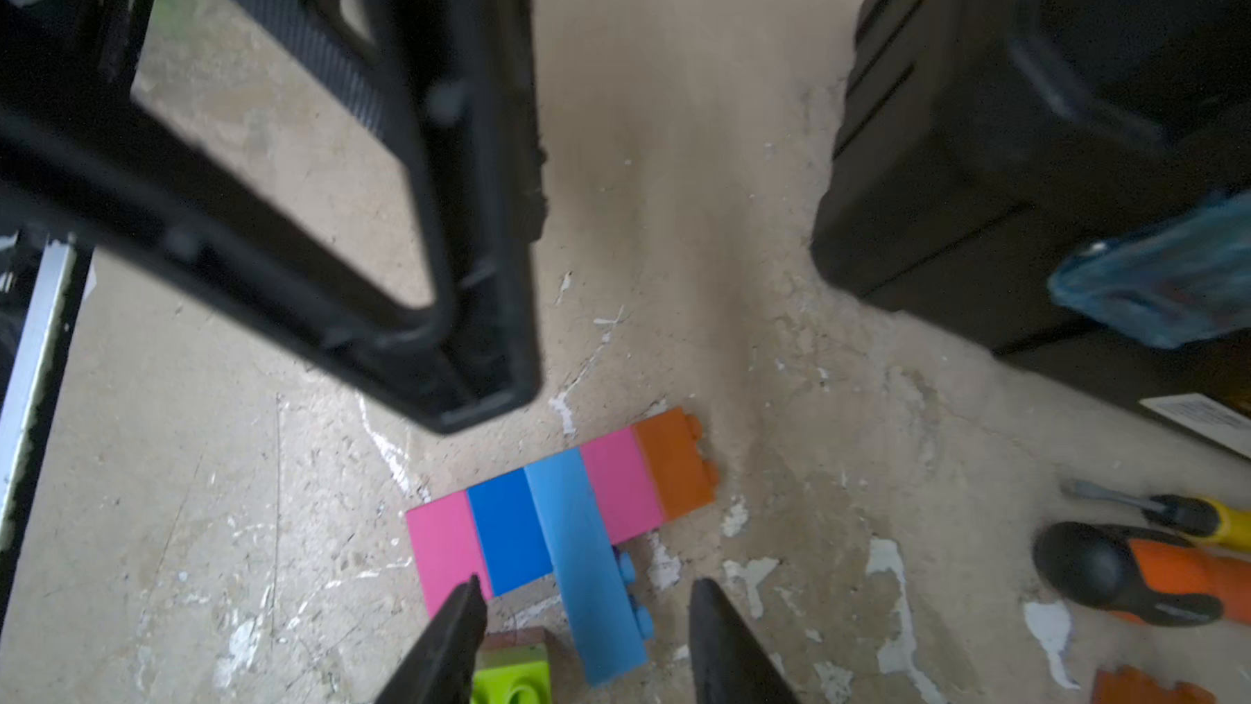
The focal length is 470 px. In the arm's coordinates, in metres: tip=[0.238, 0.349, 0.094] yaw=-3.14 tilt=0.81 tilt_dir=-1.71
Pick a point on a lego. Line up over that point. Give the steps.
Lego: at (513, 546)
Going straight down, the gripper lands at: (559, 577)
Gap right in the image ≈ -0.015 m
Gap up in the image ≈ 0.008 m
Image right, in the arm's axes = (cos(yaw), sin(yaw)) = (cos(-3.14), sin(-3.14)) = (-1.000, -0.002)
Image up, in the arm's axes = (-sin(yaw), cos(yaw)) = (0.002, -1.000)
Move = gap right × image right + gap up × image up = -0.015 × (-1.000, -0.002) + 0.008 × (0.002, -1.000) = (0.015, -0.008) m
New position = tip + move = (0.238, 0.349) + (0.015, -0.008) = (0.253, 0.341) m
Length of the move = √(0.015² + (-0.008)²) = 0.017 m
Lined up already (within 0.02 m)? 0.017 < 0.02, so yes
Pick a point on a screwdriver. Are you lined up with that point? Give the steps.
Screwdriver: at (1137, 573)
Going straight down, the gripper lands at: (559, 577)
Gap right in the image ≈ 0.207 m
Gap up in the image ≈ 0.001 m
Image right, in the arm's axes = (cos(yaw), sin(yaw)) = (cos(-3.14), sin(-3.14)) = (-1.000, -0.002)
Image up, in the arm's axes = (-sin(yaw), cos(yaw)) = (0.002, -1.000)
Move = gap right × image right + gap up × image up = 0.207 × (-1.000, -0.002) + 0.001 × (0.002, -1.000) = (-0.207, -0.001) m
New position = tip + move = (0.238, 0.349) + (-0.207, -0.001) = (0.031, 0.348) m
Length of the move = √((-0.207)² + (-0.001)²) = 0.207 m
Lined up (within 0.02 m)? 0.207 ≥ 0.02, so no
